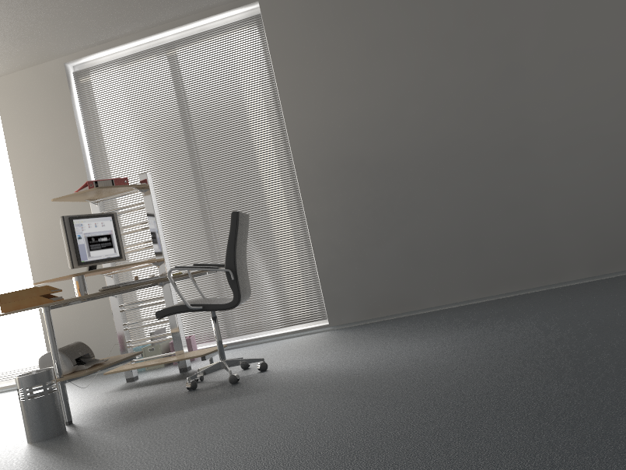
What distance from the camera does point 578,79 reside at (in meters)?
5.29

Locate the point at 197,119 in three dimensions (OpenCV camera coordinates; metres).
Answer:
(-1.05, -1.05, 6.27)

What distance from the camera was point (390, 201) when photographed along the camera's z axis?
5.74m

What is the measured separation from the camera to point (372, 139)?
576 centimetres

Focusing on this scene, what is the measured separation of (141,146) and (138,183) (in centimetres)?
34

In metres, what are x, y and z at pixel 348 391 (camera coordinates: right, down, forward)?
(0.17, 0.75, 3.34)

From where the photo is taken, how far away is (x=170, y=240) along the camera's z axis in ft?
20.9

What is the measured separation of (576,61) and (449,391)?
3.46 meters

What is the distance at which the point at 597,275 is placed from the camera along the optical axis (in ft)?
17.4

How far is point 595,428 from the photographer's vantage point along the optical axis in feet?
6.77

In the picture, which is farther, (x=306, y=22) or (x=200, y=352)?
(x=306, y=22)

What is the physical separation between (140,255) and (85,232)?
150cm

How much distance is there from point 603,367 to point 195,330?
4.27m

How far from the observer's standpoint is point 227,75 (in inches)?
243

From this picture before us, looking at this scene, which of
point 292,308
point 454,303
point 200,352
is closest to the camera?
point 200,352

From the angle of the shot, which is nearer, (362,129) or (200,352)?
(200,352)

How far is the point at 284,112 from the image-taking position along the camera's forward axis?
19.6ft

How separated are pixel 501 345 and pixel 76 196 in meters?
3.22

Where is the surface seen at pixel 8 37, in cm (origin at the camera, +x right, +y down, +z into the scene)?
(-255, -166, 582)

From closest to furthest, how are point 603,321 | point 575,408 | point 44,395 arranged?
1. point 575,408
2. point 603,321
3. point 44,395

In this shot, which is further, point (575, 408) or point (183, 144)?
point (183, 144)

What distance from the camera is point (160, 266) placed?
212 inches

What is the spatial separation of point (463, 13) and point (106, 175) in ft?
11.7
